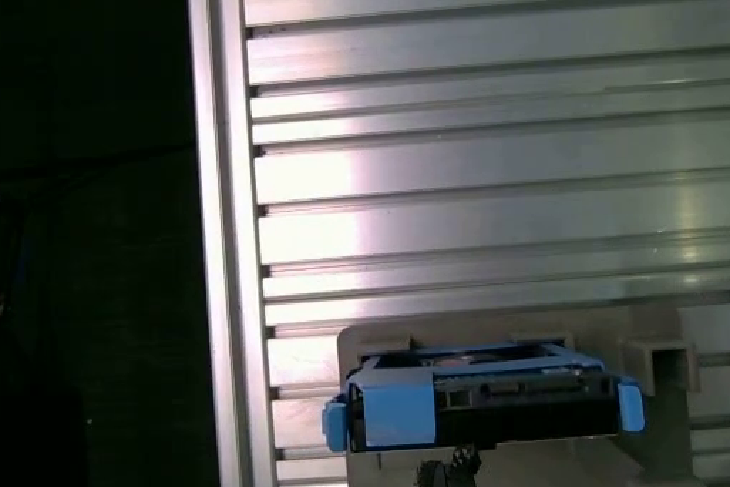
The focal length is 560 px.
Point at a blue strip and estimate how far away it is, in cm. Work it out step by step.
Pixel: (628, 390)
Edges: (628, 381), (634, 432)
Size in pixels = √((634 - 628)² + (432 - 381)²) = 51 px
Real size ≈ 1.8 cm
Distance = focal length · real size / size in pixels = 560 · 1.8 / 51 = 19.8 cm
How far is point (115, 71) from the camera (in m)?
1.20
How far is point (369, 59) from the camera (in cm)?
36.9
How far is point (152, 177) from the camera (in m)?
1.19
